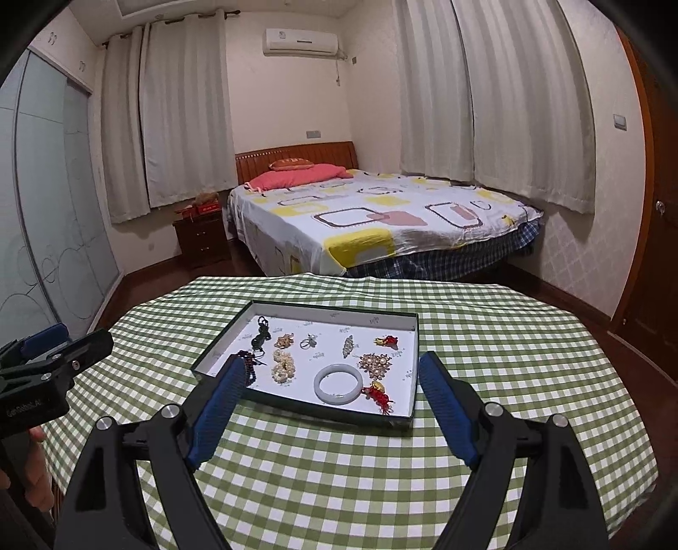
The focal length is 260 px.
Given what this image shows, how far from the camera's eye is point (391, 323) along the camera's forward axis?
1.473 feet

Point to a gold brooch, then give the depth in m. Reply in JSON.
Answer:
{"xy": [375, 363], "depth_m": 0.377}

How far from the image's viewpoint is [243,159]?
224.4 cm

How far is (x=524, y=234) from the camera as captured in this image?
43.81 inches

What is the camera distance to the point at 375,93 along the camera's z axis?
207.4cm

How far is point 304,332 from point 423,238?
21.66 inches

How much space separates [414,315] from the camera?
0.43 meters

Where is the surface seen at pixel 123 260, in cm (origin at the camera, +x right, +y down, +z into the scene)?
(-214.6, -31.2, 205.5)

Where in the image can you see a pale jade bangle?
(337,384)

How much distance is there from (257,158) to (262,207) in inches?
54.79

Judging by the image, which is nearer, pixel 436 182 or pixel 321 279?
pixel 321 279

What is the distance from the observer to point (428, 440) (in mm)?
260

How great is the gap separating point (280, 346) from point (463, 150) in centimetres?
179.8

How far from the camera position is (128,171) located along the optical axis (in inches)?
66.00

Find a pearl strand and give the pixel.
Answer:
(282, 363)

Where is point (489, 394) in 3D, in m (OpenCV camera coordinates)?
(0.227, 0.148, 0.299)

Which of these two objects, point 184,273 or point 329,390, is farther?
point 184,273

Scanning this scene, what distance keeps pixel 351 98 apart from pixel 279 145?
1.04 meters

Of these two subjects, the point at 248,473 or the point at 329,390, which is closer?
the point at 248,473

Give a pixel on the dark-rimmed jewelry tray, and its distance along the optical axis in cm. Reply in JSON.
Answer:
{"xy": [406, 423], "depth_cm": 26.5}

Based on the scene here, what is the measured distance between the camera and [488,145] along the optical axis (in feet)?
4.21
